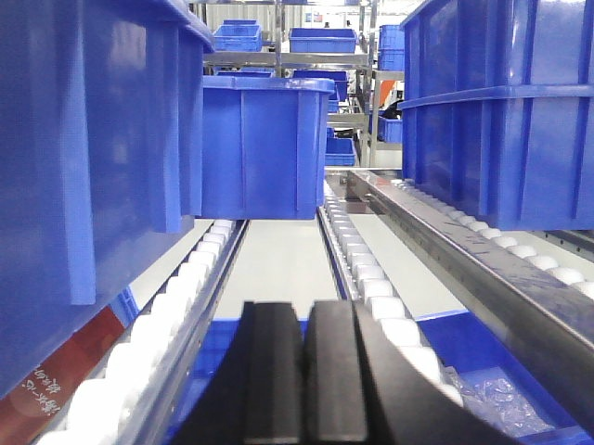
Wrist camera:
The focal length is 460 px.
What's the depth to point [252, 185]? -> 22.5 inches
How much is the distance from point [562, 21] to point [504, 184]? -> 7.5 inches
What's the spatial distance between point [478, 155] and point [290, 353]? -> 22.4 inches
Compare the depth of point [562, 21] and point [290, 353]. Which is farther? -> point [562, 21]
Estimate the true distance between point [483, 381] and point [252, 185]. -> 28.2 inches
Who's closer to the camera, point [483, 381] or point [290, 334]? -> point [290, 334]
